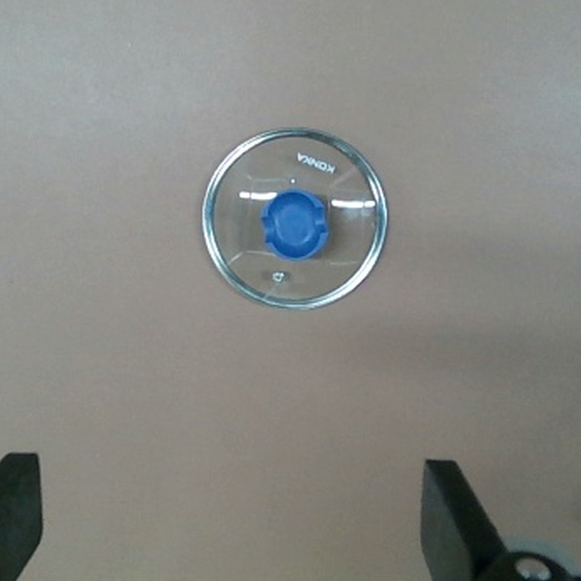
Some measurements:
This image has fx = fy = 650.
Depth-wise, along the approach, the blue knob at pixel <295, 218> lies in front of the fingers by 40.5 cm.
To line the gripper up with the blue knob at pixel <295, 218>, it needs to move 2.9 cm to the right.
In the end effector's frame, the blue knob at pixel <295, 218>'s up/down displacement from the approach line is 5.6 cm up.
